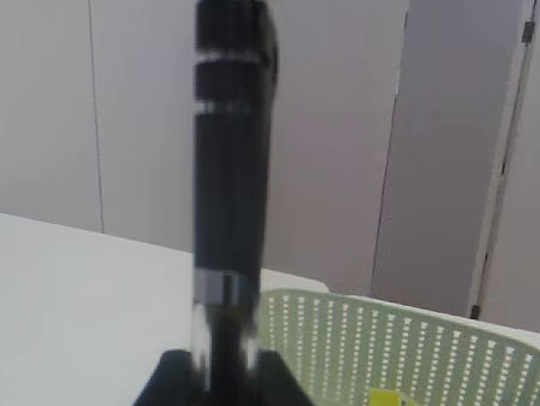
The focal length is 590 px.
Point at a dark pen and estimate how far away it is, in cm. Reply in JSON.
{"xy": [231, 211], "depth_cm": 8.4}
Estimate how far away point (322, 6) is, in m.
1.560
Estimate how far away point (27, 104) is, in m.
0.974
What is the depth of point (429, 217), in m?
1.622
